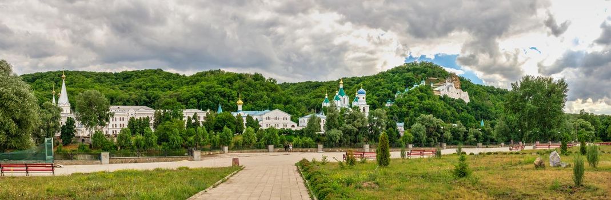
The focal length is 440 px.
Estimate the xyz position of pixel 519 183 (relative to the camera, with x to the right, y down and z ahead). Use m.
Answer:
(6.70, 2.62, 13.77)

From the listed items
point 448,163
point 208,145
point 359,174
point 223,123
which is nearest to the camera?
point 359,174

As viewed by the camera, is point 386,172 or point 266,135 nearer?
point 386,172

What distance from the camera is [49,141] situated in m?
26.4

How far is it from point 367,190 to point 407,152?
1841 centimetres

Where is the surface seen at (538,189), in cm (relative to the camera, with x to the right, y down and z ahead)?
(667, 257, 1263)

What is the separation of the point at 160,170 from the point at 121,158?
10661 mm

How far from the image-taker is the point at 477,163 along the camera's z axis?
22203 mm

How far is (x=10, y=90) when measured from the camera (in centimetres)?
2958

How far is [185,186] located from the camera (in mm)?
13234

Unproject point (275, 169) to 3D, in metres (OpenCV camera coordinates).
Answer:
(-1.50, 3.44, 21.81)

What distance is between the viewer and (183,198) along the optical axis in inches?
445

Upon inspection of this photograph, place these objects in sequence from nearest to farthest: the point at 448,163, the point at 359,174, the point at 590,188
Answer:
the point at 590,188 < the point at 359,174 < the point at 448,163

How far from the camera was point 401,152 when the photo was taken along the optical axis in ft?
91.1

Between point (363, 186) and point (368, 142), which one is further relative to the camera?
point (368, 142)

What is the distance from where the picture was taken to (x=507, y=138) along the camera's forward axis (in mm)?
62438

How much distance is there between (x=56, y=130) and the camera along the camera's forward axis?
214ft

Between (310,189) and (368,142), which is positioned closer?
(310,189)

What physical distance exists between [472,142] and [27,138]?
2341 inches

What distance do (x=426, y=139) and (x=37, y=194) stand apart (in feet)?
195

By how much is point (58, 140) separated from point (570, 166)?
70.0 metres

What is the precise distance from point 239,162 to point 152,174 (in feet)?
35.9

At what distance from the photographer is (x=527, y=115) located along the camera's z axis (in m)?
48.1
